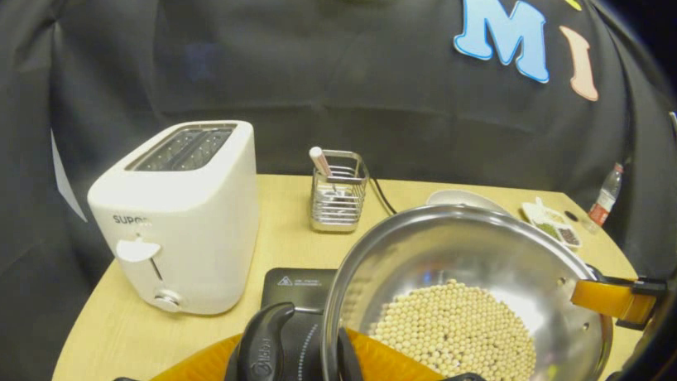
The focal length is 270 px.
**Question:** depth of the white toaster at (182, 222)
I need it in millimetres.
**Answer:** 167 millimeters

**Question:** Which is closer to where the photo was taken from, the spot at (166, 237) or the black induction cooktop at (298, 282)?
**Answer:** The spot at (166, 237)

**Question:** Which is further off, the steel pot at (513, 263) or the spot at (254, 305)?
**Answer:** The spot at (254, 305)

